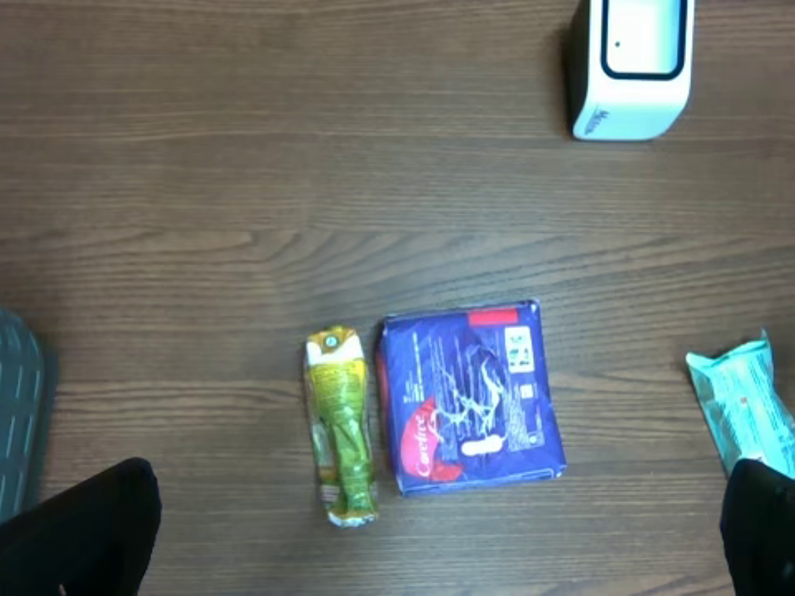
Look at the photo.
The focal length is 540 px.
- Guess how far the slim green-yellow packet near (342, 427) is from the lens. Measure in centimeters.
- approximately 36.9 cm
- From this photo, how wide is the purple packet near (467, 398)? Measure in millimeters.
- approximately 123 mm
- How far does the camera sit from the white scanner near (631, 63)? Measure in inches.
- approximately 17.2 in
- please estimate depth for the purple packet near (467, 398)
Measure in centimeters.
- approximately 38.0 cm
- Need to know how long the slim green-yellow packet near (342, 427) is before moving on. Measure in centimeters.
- approximately 13.8 cm
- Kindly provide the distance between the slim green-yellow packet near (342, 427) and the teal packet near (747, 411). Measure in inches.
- approximately 12.5 in
